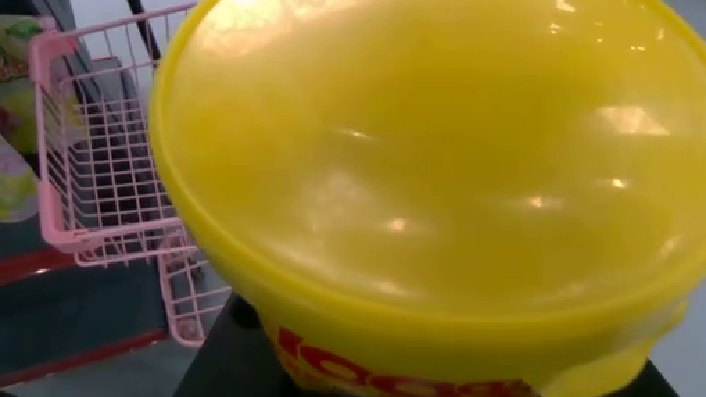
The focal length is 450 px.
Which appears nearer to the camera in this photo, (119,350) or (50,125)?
(50,125)

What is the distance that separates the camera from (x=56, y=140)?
591 millimetres

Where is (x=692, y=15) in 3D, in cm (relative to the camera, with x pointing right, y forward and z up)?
(157.3, 210.6, 84.4)

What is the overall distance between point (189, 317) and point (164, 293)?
0.08 m

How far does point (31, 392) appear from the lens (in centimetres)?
103.6

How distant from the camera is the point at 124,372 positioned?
108.0 centimetres

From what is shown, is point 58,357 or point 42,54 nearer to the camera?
point 42,54

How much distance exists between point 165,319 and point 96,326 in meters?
0.15

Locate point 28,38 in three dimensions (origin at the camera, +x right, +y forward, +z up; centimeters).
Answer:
(-45.8, 66.7, 22.6)

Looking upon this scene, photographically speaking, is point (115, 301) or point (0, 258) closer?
point (0, 258)

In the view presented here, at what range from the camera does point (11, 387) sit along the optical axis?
1.02 metres

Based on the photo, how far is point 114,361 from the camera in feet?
3.56

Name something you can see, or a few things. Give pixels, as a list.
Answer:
- yellow lid (448, 168)

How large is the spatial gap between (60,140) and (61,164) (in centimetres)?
3.9

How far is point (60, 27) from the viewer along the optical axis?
724mm

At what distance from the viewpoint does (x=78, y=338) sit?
1029 mm

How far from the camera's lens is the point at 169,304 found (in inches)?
42.55

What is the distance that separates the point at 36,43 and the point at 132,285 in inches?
24.87
